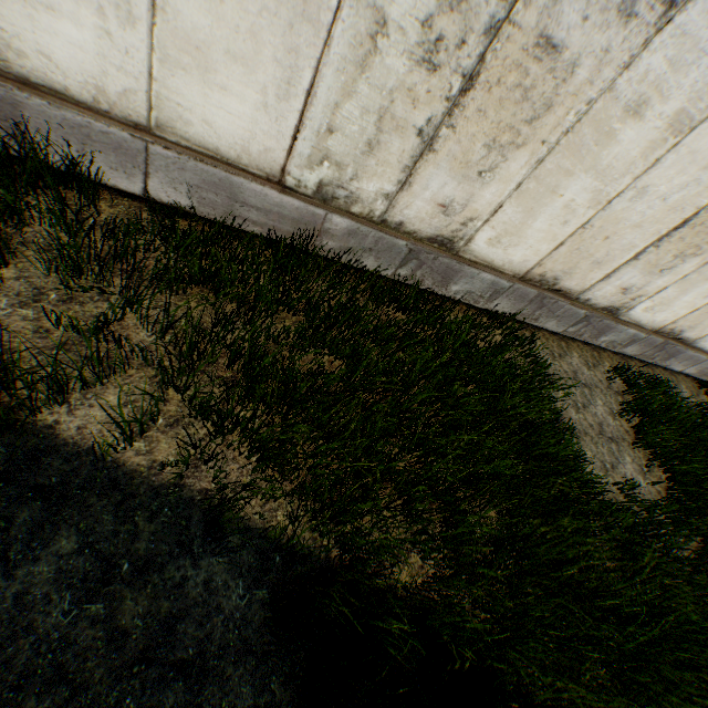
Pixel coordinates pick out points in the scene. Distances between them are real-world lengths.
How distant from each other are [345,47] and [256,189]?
1527mm

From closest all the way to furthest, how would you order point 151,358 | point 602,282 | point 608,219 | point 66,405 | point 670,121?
point 66,405 → point 151,358 → point 670,121 → point 608,219 → point 602,282

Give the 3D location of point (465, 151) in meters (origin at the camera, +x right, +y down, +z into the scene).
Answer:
(1.15, -2.09, 3.65)

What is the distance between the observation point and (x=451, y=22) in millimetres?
2797

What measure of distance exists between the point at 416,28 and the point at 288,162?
1.55 meters

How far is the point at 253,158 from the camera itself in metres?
3.55

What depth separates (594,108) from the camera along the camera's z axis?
3.41 metres

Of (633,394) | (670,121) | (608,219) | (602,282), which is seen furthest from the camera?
(633,394)

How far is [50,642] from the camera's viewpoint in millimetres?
1986

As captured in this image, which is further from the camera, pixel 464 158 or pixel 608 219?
pixel 608 219

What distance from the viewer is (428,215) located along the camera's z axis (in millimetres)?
4258

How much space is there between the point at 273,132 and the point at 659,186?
4439 mm

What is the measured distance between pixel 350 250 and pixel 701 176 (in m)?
4.17

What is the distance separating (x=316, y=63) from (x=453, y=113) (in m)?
1.31

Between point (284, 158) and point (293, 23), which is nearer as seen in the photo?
point (293, 23)

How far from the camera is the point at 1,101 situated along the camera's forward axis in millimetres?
2969

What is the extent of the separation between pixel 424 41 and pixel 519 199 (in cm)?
203

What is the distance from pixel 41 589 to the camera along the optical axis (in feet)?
6.81

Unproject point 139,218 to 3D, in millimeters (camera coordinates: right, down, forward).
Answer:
(-2299, -1456, 3803)

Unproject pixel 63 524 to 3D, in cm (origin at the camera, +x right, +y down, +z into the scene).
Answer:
(-186, 109, 226)

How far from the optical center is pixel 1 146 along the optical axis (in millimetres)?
3254

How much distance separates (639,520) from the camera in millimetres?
4977

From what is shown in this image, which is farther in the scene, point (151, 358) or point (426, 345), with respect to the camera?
point (426, 345)
